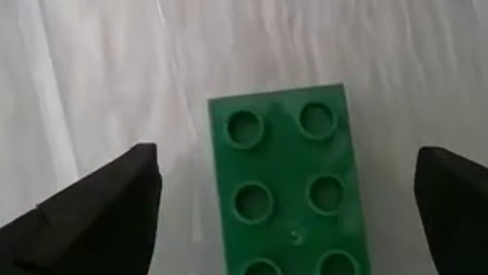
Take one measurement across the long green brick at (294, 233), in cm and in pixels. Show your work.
Real size ≈ 3.1 cm
Opposite edges: (223, 242), (364, 226)
Size in the image = √((364 − 223)² + (242 − 226)²) = 142 px
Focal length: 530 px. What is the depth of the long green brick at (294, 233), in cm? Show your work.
Distance from the camera = focal length × real size / size in the image = 530 × 3.1 / 142 = 11.6 cm
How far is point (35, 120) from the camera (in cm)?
14.2
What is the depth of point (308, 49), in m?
0.14
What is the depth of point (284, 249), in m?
0.12
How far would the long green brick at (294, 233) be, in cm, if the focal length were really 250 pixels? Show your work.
Distance from the camera = focal length × real size / size in the image = 250 × 3.1 / 142 = 5.5 cm
